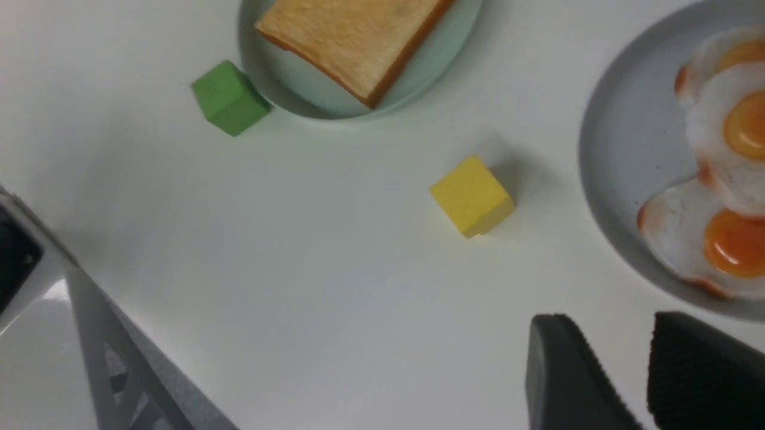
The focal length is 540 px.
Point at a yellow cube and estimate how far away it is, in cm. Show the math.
Location: (471, 196)
Edge pixels: (451, 171), (494, 226)
Size in the image = √((494 − 451)² + (226 − 171)²) = 70 px
Real size ≈ 4.3 cm
Distance = focal length × real size ÷ size in the image = 540 × 4.3 ÷ 70 = 33.2 cm
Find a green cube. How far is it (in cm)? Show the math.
Location: (232, 105)
Edge pixels: (205, 118), (249, 82)
Size in the image = √((249 − 205)² + (118 − 82)²) = 57 px
Real size ≈ 4.0 cm
Distance = focal length × real size ÷ size in the image = 540 × 4.0 ÷ 57 = 37.9 cm
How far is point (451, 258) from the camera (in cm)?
34.1
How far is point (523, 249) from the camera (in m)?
0.329
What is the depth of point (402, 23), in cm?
36.9
